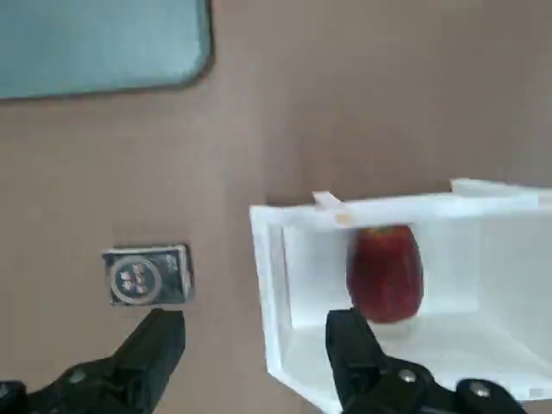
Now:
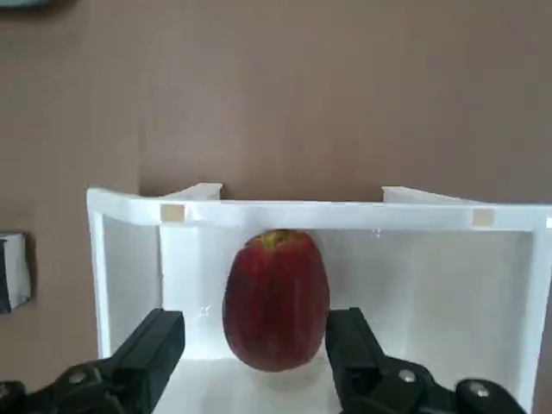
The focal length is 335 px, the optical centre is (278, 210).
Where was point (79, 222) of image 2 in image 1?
[223, 231]
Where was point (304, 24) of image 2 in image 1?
[382, 66]
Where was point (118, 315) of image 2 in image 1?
[275, 295]
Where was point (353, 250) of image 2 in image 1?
[429, 233]
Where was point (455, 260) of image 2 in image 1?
[514, 233]
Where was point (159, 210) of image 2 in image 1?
[333, 218]
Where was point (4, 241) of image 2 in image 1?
[178, 251]
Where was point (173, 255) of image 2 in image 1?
[294, 250]
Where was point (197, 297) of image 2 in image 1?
[313, 279]
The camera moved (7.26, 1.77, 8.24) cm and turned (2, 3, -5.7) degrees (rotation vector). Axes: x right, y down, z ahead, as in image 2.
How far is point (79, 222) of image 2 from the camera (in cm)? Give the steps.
Same point in image 1: (223, 231)
Lens distortion: small
Corrected for the turn = (223, 231) rotated by (-2, -3, 5.7) degrees = (202, 237)
Disparity in x = 202 - 79 = 123 px
Pixels from centre = 202 - 278 = -76 px
Depth = (focal length · move right - pixels from centre · move ahead) / disparity = (335 · 7.26 - (-76) · 8.24) / 123 = (2432.1 - (-626.24)) / 123 = 3058.34 / 123 = 24.9 cm
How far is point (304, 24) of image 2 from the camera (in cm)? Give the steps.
Same point in image 1: (382, 66)
Lens distortion: small
Corrected for the turn = (382, 66) rotated by (-2, -3, 5.7) degrees = (375, 92)
Disparity in x = 375 - 304 = 71 px
Pixels from centre = 375 - 278 = 97 px
Depth = (focal length · move right - pixels from centre · move ahead) / disparity = (335 · 7.26 - 97 · 8.24) / 71 = (2432.1 - 799.28) / 71 = 1632.82 / 71 = 23.0 cm
